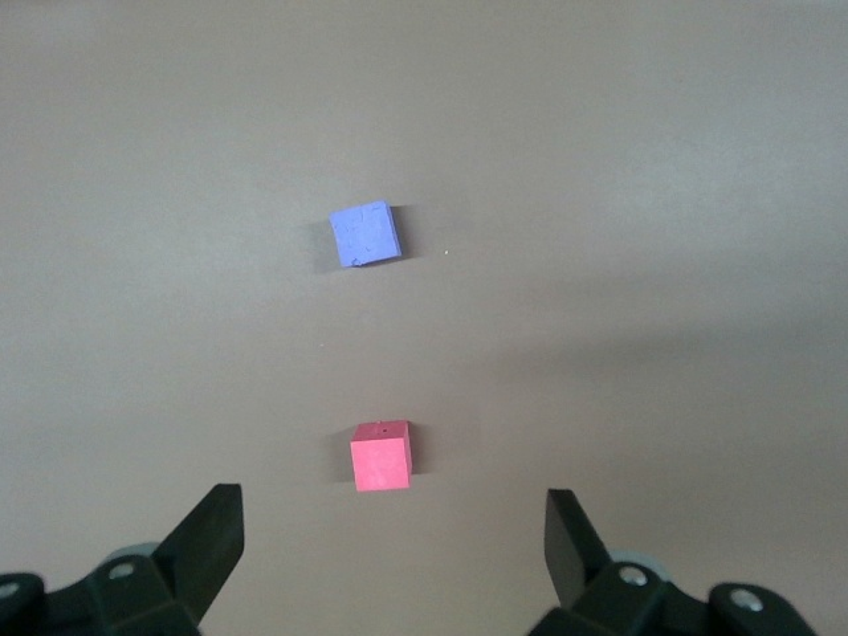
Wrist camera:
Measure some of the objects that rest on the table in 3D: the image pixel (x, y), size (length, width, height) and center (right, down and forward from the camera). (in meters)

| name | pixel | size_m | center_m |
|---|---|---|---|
| pink cube | [380, 451] | [0.069, 0.064, 0.056] | [-0.047, 0.156, 0.600] |

